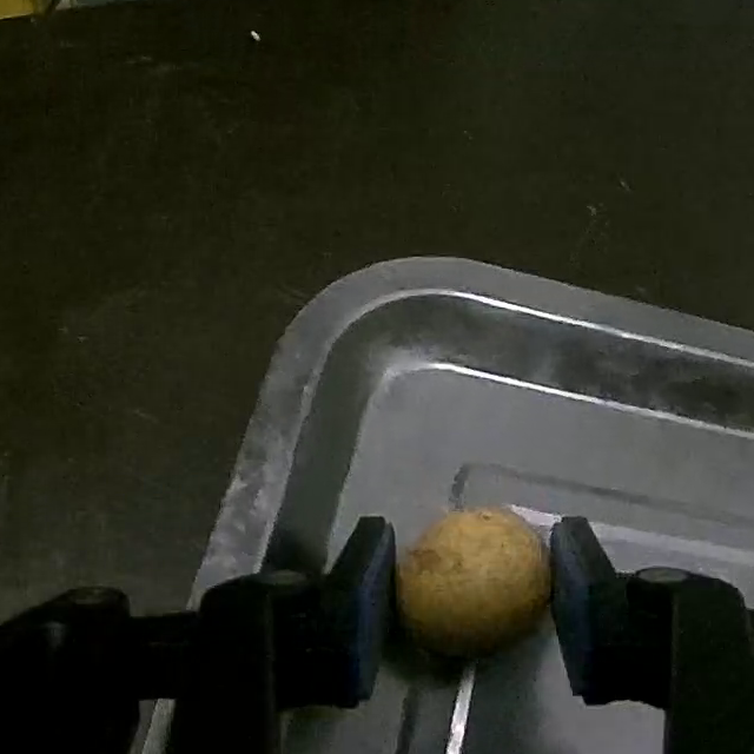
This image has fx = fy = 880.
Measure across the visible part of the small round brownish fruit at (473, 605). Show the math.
Actual size ≈ 2.9 cm
Edge pixels: (469, 661), (481, 506)
Size in the image = √((481 − 469)² + (661 − 506)²) = 155 px
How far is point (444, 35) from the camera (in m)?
0.282
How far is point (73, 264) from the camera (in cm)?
20.2
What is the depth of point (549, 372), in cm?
20.3
